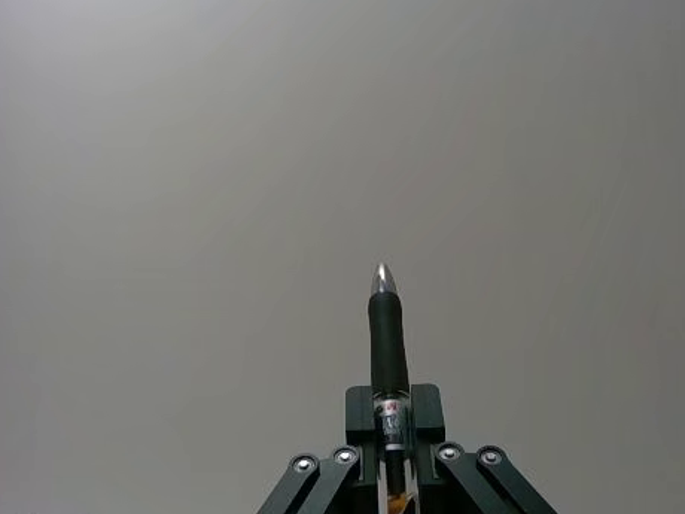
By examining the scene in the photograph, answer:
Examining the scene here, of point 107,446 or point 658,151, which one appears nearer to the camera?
point 658,151

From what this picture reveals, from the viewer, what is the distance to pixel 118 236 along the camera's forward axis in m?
0.571

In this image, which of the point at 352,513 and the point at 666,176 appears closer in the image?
the point at 352,513

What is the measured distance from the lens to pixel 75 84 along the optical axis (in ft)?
1.952

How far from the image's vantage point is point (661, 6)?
11.25 inches

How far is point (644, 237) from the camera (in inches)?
11.89

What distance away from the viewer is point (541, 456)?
346mm

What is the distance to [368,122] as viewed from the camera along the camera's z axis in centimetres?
39.7

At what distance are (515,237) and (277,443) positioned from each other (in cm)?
25.4

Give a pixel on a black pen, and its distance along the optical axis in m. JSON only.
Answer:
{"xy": [386, 344], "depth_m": 0.172}

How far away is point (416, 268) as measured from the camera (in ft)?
1.263

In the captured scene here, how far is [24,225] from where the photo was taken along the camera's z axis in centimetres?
66.7

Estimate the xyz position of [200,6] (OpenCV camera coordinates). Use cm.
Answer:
(-11.8, -20.9, 48.5)

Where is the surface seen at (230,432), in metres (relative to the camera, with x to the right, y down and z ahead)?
(-0.093, 0.146, 0.501)

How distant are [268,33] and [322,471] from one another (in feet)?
1.234

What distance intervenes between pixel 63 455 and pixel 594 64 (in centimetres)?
64.1

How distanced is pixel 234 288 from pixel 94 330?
0.204 metres

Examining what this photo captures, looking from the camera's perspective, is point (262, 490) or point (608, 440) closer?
point (608, 440)
